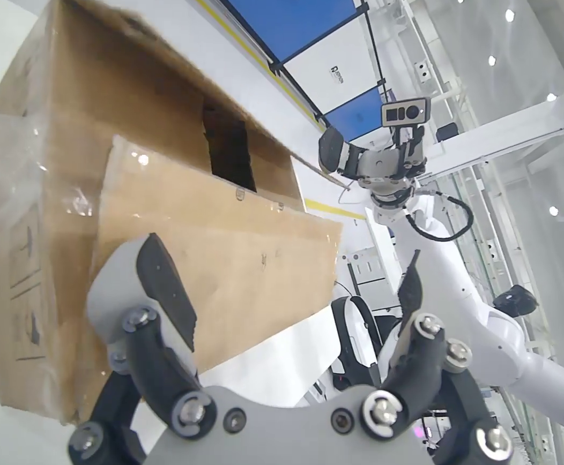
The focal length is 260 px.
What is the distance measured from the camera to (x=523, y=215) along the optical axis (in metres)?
5.27

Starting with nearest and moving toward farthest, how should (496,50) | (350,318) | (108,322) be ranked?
(108,322) < (350,318) < (496,50)

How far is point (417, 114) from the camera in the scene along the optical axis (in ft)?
1.16

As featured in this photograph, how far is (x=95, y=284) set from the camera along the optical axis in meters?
0.09

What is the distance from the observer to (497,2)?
13.712ft

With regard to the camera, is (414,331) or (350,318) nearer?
(414,331)

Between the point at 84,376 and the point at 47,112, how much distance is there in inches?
5.03

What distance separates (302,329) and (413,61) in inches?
252.65

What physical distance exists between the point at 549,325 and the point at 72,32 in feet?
25.52

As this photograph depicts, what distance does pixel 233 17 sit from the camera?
89.09 inches

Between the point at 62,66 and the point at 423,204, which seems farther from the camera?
the point at 423,204

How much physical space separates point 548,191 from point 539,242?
1107 millimetres

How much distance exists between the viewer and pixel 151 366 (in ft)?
0.23

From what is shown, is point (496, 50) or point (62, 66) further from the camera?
point (496, 50)

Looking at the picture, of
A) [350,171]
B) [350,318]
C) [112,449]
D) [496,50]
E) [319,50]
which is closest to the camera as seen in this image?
[112,449]

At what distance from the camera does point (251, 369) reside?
42.8 cm

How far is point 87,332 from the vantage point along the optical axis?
0.11 meters

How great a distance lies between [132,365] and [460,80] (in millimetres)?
7197

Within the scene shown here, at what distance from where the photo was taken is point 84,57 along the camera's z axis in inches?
5.78

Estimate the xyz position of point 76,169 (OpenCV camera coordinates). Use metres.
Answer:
(-0.105, -0.033, 0.130)

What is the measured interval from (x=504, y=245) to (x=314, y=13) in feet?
19.79

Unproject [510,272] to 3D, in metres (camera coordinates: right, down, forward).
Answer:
(5.050, 0.881, 5.297)

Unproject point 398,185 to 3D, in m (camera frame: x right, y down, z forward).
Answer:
(0.161, -0.065, 0.349)
